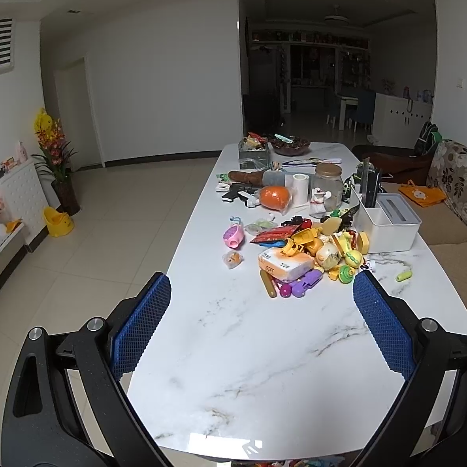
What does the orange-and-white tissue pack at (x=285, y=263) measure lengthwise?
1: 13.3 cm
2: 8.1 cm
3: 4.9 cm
1
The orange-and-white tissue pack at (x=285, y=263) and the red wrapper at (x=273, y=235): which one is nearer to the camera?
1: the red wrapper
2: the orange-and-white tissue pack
2
